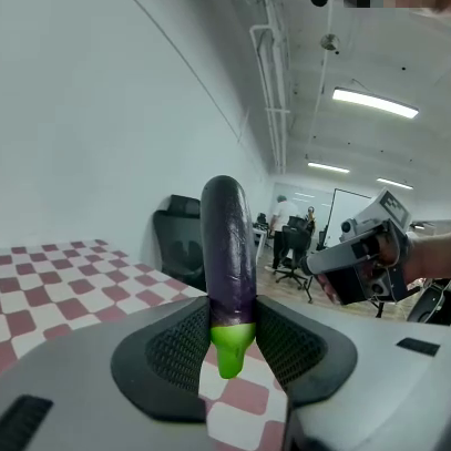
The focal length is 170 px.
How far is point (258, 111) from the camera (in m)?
2.951
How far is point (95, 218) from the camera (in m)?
0.743
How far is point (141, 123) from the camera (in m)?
0.881
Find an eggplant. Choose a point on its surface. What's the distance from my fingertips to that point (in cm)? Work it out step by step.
Where the fingertips would meet: pixel (243, 289), depth ~ 11.0 cm
Eggplant: pixel (226, 250), depth ~ 9.1 cm
Ahead = object depth - fingertip depth = 9.1 - 11.0 = -1.9 cm
Right of the fingertips ~ -1.1 cm
Down from the fingertips ~ -3.2 cm
Straight-line distance = sqrt(ahead**2 + right**2 + down**2) = sqrt((-1.9)**2 + (-1.1)**2 + (-3.2)**2) = 3.9 cm
